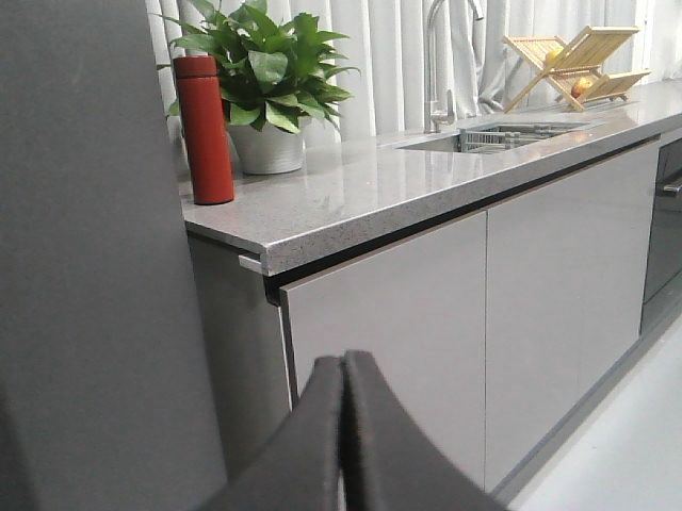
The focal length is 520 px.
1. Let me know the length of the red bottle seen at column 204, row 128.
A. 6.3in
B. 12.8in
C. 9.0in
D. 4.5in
C. 9.0in
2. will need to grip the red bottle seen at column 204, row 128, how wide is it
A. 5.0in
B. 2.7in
B. 2.7in
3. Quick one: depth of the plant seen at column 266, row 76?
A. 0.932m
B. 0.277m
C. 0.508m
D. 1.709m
A. 0.932m
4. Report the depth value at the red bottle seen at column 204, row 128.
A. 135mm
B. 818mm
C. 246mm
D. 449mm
B. 818mm
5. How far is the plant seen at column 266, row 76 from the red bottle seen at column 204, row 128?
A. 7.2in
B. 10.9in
A. 7.2in
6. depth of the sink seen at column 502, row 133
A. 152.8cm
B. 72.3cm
A. 152.8cm
